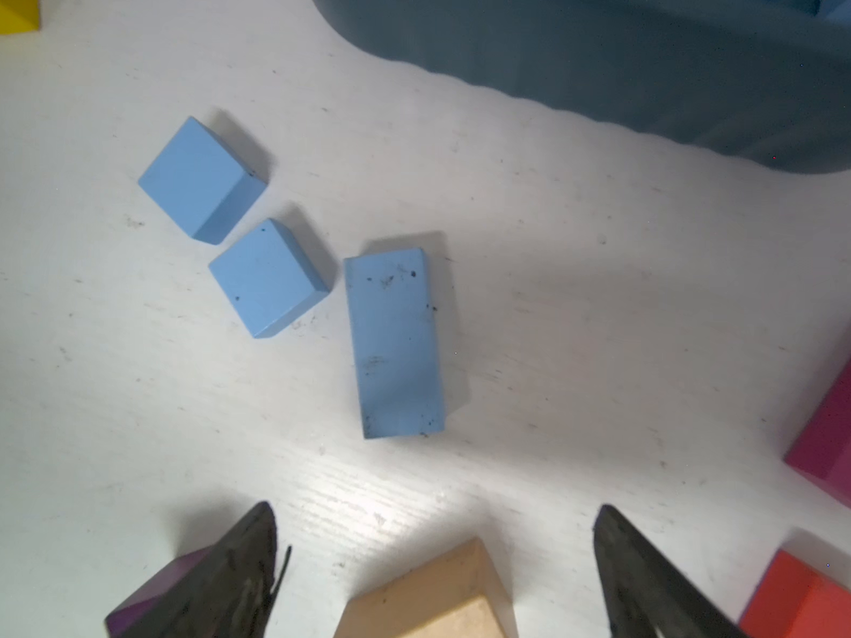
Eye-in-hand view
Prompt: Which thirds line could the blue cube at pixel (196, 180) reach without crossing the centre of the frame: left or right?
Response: left

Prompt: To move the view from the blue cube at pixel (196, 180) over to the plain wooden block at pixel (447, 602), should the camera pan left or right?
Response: right

